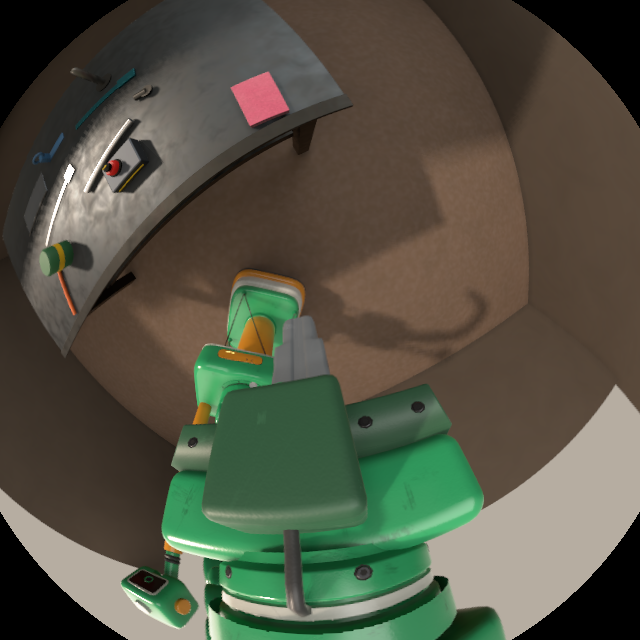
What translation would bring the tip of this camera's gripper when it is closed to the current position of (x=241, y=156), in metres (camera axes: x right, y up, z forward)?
(-0.172, 0.395, 0.252)

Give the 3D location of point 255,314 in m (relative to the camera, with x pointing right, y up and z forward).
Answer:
(-0.345, 0.029, 1.170)

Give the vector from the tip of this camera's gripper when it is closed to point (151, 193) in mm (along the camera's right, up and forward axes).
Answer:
(-440, 350, 259)

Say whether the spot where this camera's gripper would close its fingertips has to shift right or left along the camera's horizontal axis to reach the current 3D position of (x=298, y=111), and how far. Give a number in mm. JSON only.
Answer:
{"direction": "left", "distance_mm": 38}

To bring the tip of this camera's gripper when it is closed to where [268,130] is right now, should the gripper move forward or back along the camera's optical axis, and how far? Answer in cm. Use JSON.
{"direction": "forward", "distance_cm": 22.6}

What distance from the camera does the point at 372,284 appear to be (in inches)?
59.19

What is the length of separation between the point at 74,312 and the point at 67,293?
0.084m

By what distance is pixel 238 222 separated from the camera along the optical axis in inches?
47.54

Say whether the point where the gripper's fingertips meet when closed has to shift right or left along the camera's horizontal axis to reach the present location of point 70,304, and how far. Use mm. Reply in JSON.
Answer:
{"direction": "left", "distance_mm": 979}

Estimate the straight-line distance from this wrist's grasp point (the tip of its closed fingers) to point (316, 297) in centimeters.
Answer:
136.3

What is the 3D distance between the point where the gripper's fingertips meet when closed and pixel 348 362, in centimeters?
172.2

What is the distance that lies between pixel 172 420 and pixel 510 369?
3.549 metres

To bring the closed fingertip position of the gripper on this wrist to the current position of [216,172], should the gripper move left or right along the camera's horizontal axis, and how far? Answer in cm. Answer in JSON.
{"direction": "left", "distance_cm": 23.5}

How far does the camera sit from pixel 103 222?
414 millimetres

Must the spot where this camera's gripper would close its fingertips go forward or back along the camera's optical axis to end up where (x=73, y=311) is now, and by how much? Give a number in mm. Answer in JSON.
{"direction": "forward", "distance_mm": 350}

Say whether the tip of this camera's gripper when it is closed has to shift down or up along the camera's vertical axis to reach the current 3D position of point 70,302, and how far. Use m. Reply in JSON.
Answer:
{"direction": "up", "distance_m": 0.079}

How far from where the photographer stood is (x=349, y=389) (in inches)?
78.58

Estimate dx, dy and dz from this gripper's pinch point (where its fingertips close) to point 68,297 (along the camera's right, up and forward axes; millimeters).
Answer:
(-979, 99, 321)

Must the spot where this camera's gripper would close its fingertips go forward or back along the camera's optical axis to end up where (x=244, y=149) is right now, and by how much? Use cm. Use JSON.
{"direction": "forward", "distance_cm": 24.3}
